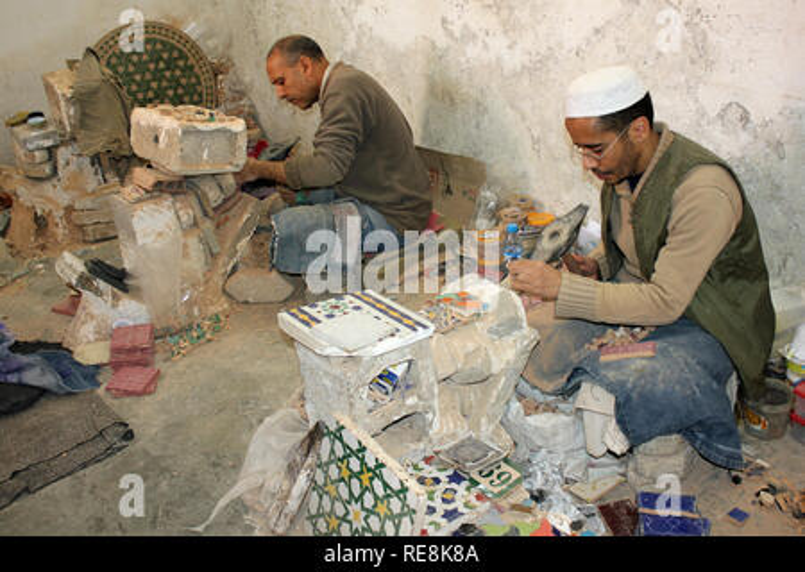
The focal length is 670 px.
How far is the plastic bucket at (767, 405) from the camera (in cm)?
301.0
